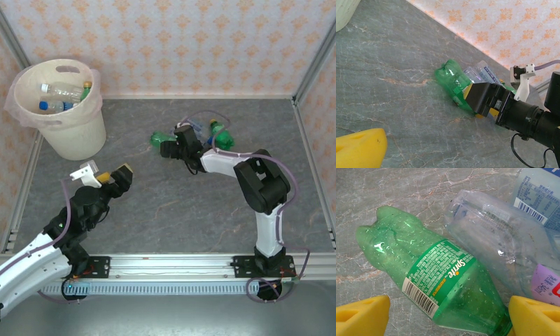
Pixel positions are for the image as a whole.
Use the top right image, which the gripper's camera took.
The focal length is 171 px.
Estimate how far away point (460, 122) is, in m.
0.386
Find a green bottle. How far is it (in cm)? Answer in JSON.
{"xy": [451, 77], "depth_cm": 37.3}
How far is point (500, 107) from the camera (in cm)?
30.3
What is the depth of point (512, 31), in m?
0.681
